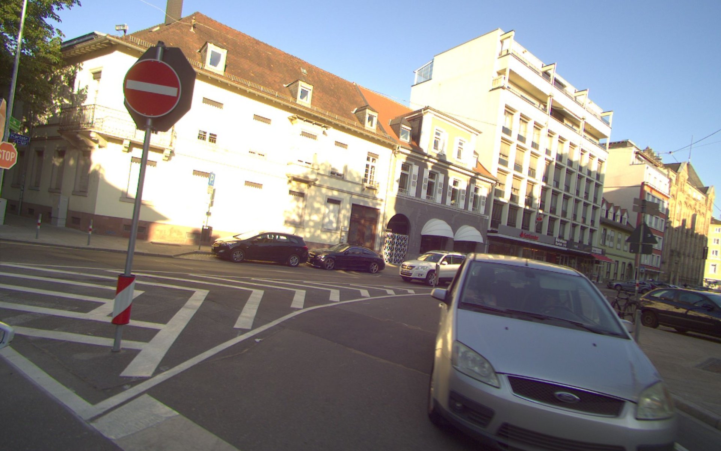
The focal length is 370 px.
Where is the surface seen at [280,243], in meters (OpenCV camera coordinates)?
(-4.04, 0.37, 18.38)

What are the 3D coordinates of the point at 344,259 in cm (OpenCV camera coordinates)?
(-92, 120, 1899)

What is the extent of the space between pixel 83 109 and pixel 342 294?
1629 cm

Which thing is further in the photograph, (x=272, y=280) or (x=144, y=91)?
(x=272, y=280)

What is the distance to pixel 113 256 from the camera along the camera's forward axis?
12205 millimetres

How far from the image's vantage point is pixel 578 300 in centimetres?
449

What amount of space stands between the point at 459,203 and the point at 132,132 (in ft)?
78.1

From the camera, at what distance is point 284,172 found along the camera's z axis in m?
21.8

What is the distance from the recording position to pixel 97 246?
13881 mm

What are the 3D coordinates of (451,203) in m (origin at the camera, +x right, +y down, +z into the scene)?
(7.51, -2.55, 30.97)

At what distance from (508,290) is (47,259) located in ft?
36.9

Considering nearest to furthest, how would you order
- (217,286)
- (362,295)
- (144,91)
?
(144,91) < (217,286) < (362,295)

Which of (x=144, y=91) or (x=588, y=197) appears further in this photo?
(x=588, y=197)

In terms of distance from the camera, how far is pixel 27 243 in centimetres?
1269

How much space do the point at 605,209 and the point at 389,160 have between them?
1599 inches

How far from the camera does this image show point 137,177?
57.5 ft

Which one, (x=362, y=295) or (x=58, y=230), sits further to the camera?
(x=58, y=230)

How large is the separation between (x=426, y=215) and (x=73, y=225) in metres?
22.1

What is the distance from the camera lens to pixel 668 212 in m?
64.2

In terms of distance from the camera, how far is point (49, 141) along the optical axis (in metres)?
19.6

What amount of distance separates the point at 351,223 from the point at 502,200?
687 inches

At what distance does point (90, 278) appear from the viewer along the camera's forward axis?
7.68 m

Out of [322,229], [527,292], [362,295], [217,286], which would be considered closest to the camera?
[527,292]
